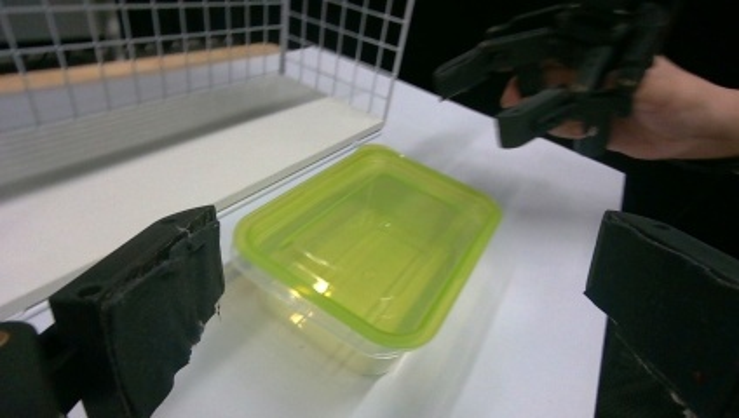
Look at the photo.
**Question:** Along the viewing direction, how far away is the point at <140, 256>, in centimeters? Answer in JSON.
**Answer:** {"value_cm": 6.5}

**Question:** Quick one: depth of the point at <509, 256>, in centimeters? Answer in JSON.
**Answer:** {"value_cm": 29.4}

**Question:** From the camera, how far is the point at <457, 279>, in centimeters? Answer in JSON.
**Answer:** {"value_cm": 19.2}

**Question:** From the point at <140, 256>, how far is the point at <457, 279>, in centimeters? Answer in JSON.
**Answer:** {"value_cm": 15.5}

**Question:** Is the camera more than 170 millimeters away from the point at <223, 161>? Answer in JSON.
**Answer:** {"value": true}

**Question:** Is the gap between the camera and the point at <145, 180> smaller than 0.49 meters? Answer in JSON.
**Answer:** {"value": true}

